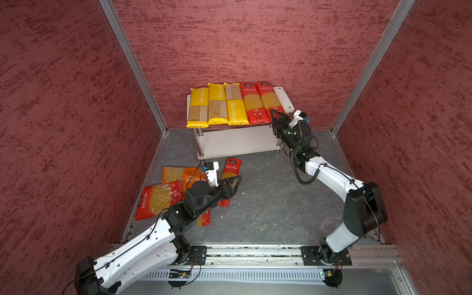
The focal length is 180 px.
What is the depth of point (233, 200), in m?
0.912
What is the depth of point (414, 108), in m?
0.696
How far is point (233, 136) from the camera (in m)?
1.125
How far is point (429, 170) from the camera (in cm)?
64.0
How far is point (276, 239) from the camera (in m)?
0.802
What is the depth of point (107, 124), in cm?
74.5
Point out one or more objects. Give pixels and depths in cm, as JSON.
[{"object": "clear labelled spaghetti bag", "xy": [256, 112], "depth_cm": 78.3}, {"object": "aluminium rail front", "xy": [217, 256], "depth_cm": 76.7}]
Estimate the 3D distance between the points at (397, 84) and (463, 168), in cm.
40.6
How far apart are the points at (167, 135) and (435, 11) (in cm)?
139.2
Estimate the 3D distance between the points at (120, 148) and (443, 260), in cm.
130.6
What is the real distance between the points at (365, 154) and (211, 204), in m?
0.877
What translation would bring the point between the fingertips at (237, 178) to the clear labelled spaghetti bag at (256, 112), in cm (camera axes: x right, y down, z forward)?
8.5, -27.9, 7.2
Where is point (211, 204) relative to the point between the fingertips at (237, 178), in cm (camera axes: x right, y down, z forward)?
-8.4, 6.6, -11.0
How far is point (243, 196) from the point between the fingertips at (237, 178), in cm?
25.7
